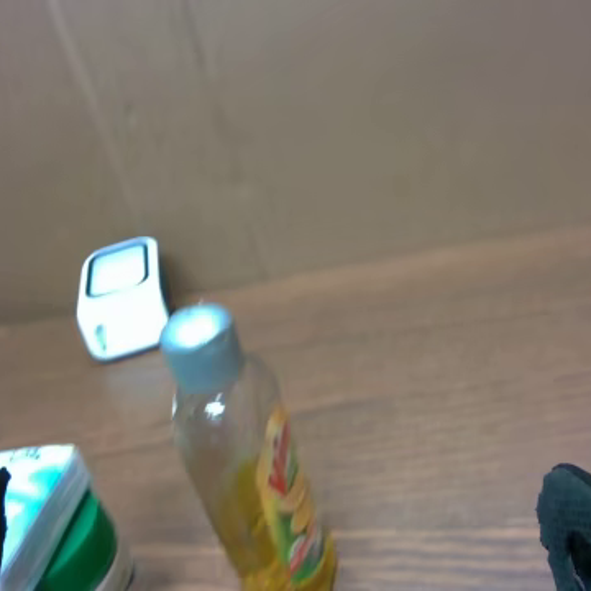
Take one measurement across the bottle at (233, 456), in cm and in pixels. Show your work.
Physical size ≈ 4.5 cm
Edge pixels: (189, 472), (289, 437)
Apparent size = √((289 - 189)² + (472 - 437)²) = 106 px
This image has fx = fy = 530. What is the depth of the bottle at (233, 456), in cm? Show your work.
Distance from the camera = focal length × physical size / apparent size = 530 × 4.5 / 106 = 22.5 cm
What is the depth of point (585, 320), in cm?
41.8
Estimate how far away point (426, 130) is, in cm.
55.3
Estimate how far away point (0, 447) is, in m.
0.475
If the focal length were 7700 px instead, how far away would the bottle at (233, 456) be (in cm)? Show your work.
Distance from the camera = focal length × physical size / apparent size = 7700 × 4.5 / 106 = 326.9 cm
